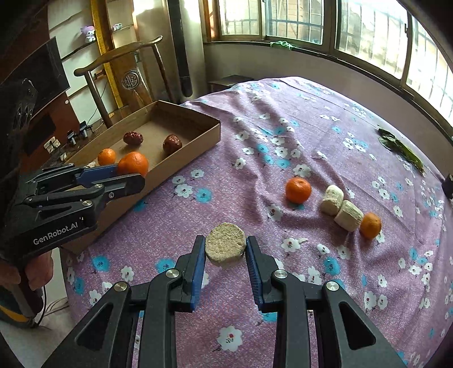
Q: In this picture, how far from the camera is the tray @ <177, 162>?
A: 23.9 centimetres.
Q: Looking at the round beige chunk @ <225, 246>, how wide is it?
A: 2.7 centimetres.
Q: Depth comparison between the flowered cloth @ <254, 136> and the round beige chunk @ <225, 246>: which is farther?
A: The flowered cloth.
